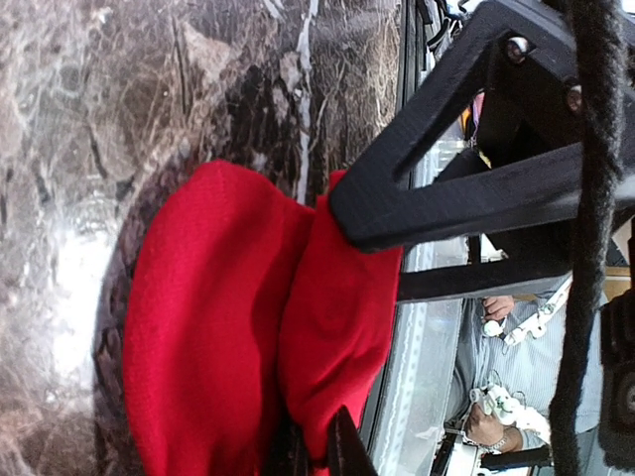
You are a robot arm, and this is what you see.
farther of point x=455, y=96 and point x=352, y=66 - point x=352, y=66
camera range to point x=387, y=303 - 3.1 inches
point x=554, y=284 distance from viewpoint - 4.0 inches
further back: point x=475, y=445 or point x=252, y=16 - point x=475, y=445
